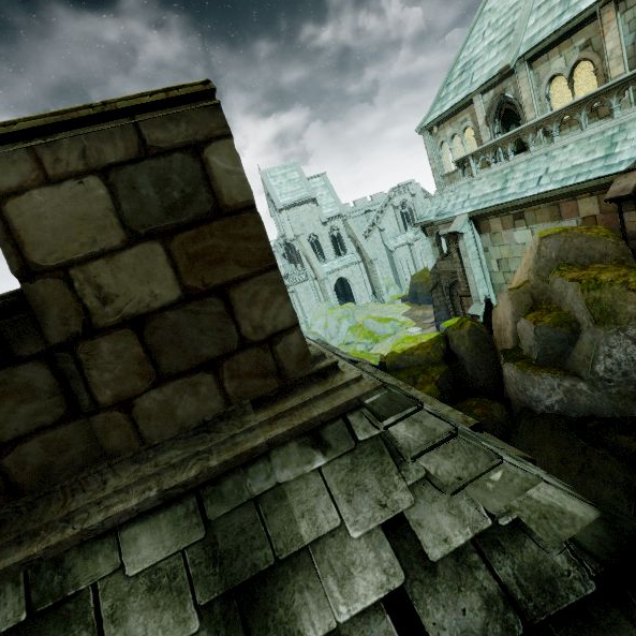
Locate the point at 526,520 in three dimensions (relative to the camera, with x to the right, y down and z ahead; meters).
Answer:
(1.13, 1.10, 1.92)

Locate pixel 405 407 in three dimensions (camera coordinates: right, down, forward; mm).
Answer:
(545, 549, 2159)

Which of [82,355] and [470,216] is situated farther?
[470,216]

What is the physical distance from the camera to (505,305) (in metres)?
12.5

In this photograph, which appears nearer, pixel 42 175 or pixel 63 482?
pixel 42 175

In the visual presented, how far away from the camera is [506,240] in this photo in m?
15.2

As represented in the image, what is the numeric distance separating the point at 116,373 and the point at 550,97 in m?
19.2

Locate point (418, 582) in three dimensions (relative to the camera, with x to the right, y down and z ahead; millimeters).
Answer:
(511, 1344, 1792)

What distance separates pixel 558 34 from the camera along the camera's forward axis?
43.1 ft

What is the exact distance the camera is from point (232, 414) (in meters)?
2.17

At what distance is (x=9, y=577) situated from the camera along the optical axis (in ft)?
5.64

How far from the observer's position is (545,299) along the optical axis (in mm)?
11168

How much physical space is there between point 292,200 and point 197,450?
146 feet

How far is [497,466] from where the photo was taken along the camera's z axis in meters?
2.07

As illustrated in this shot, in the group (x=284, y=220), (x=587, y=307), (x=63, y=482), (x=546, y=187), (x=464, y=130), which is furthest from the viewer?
(x=284, y=220)

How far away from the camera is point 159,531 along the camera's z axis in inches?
72.0

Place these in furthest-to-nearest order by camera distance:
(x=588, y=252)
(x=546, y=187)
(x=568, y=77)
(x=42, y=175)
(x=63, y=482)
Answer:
(x=568, y=77)
(x=546, y=187)
(x=588, y=252)
(x=63, y=482)
(x=42, y=175)

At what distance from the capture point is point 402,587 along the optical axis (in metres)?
1.79

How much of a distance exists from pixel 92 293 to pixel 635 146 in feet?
46.5

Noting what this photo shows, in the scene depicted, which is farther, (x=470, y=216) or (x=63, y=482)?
(x=470, y=216)

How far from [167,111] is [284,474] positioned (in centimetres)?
217

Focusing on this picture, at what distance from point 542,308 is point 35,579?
501 inches

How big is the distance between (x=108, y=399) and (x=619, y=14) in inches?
715
